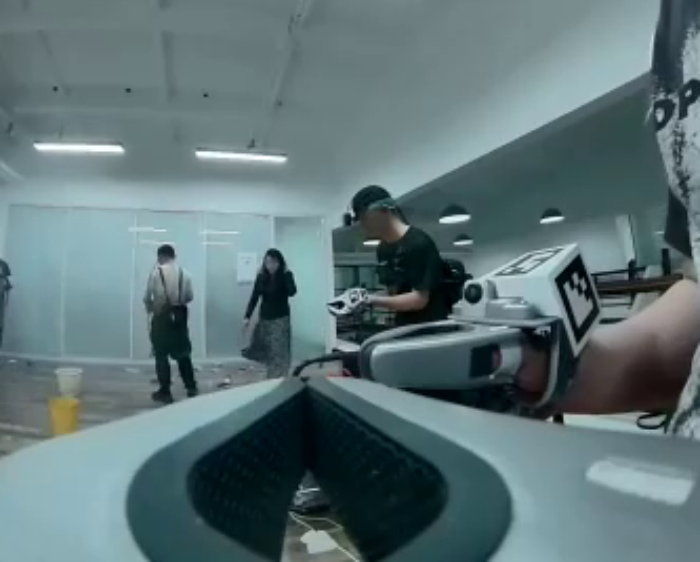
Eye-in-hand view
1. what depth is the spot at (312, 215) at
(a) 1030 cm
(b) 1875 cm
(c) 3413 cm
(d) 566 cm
(d) 566 cm
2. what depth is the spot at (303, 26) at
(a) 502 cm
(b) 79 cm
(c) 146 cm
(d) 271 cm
(d) 271 cm
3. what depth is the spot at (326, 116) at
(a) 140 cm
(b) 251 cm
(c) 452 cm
(c) 452 cm
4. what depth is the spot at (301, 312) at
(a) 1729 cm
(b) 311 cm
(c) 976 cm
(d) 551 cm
(d) 551 cm
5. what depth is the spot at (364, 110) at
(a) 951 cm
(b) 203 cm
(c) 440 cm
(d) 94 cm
(c) 440 cm
